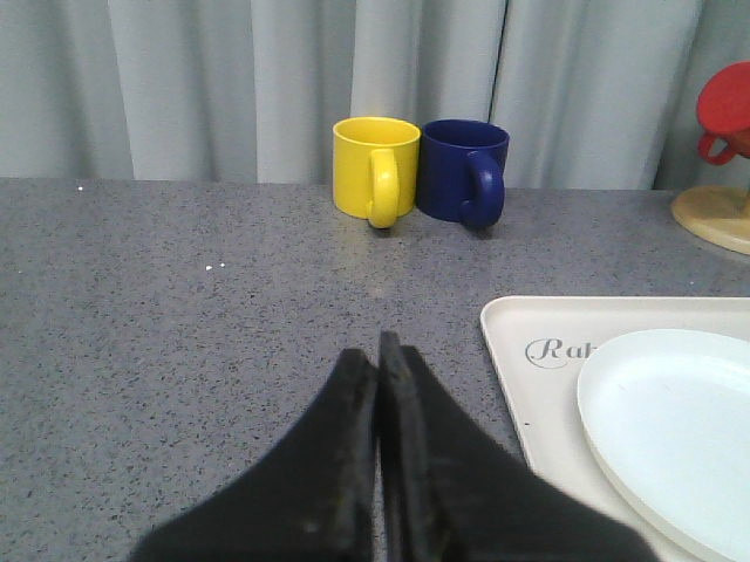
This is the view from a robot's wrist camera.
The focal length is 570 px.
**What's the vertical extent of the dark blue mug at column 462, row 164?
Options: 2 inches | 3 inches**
3 inches

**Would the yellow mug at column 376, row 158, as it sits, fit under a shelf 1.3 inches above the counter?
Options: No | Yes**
No

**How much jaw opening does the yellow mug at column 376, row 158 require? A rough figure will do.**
3 inches

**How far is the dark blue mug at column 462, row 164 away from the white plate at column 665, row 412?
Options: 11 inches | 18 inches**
11 inches

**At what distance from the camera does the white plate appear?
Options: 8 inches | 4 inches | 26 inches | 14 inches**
14 inches

